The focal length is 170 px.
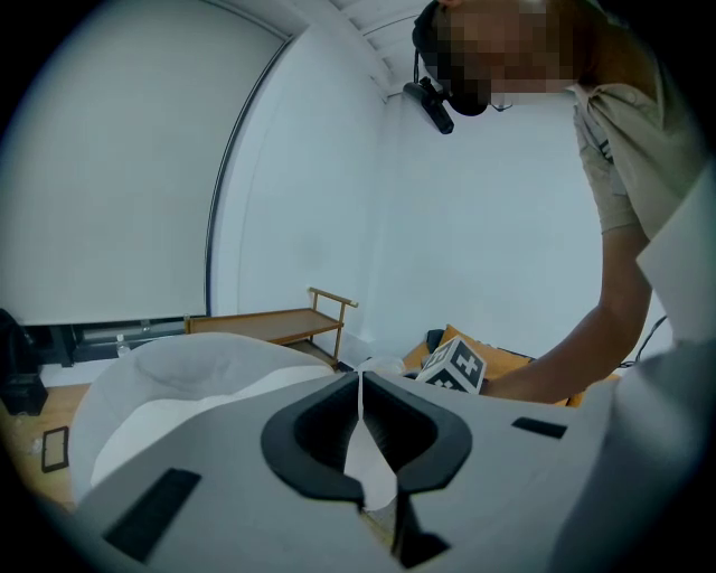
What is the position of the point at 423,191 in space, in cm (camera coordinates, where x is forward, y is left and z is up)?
(118.6, -51.6, 74.6)

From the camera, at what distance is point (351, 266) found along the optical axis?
1.35m

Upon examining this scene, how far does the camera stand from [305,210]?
93.1cm

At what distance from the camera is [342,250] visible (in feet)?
4.08

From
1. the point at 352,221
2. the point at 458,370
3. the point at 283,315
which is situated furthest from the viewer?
the point at 352,221

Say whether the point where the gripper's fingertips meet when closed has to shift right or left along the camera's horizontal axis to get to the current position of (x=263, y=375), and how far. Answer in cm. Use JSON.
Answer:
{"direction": "left", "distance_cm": 18.9}

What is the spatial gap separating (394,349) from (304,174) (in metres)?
1.46

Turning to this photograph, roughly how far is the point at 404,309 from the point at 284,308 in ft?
2.92

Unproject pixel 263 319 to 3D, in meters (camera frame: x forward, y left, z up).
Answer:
(0.771, 0.475, -0.169)

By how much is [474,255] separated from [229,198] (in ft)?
4.73

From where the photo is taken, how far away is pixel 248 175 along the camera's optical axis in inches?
24.57

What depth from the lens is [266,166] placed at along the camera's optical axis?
681mm

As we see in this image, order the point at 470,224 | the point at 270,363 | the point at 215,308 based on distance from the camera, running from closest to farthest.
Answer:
the point at 270,363, the point at 215,308, the point at 470,224

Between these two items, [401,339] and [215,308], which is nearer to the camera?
[215,308]

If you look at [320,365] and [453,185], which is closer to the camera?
[320,365]

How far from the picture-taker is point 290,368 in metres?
0.30

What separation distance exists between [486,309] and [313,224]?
4.150 ft

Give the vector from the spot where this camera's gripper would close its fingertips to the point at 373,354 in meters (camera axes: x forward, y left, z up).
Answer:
(1.364, -0.128, -0.575)

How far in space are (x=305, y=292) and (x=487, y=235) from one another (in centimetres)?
127.5

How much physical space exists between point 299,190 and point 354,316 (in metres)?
1.07

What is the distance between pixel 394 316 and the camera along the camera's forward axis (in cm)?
137.2

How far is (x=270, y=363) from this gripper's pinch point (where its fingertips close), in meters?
0.28

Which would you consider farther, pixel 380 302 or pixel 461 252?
pixel 380 302

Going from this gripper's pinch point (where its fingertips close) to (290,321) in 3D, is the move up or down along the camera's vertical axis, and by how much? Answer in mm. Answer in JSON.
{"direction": "down", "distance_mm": 129}

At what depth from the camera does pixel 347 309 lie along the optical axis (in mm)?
1429

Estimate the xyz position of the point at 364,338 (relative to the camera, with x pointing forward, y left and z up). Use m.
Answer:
(1.532, -0.055, -0.494)

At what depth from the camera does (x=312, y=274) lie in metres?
1.07
